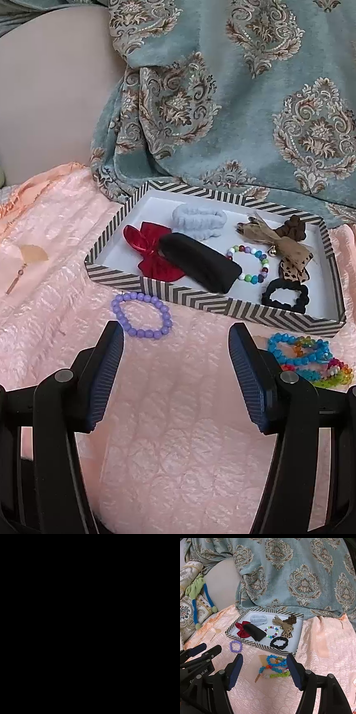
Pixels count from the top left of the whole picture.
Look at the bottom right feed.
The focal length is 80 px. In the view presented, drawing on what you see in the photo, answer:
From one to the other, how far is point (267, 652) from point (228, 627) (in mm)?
235

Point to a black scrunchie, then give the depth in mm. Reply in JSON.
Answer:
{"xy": [278, 643], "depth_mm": 315}

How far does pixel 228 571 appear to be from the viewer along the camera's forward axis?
528mm

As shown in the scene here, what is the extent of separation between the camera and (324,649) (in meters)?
0.258

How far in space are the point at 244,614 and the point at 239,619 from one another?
0.047m

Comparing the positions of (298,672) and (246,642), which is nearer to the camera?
(298,672)

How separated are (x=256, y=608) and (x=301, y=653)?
400 millimetres

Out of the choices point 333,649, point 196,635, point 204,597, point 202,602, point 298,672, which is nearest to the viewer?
point 298,672

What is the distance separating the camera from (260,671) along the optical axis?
23.1 cm

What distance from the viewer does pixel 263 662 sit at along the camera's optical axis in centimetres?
26.3

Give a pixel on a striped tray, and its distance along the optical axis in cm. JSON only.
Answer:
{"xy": [261, 645], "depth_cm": 28.3}

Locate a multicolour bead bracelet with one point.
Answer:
(271,631)

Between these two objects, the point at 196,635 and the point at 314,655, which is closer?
the point at 314,655

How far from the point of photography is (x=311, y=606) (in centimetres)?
43.6

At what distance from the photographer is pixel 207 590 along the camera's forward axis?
0.675 m

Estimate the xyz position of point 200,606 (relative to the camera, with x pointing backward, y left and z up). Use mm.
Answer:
(-622, 671, 225)

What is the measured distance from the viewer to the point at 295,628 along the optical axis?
365 mm

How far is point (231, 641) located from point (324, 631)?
0.436 metres

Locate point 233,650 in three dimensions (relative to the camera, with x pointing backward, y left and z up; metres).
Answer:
(-0.308, 0.140, -0.099)

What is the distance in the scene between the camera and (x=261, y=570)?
478mm

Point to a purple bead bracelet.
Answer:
(236, 646)
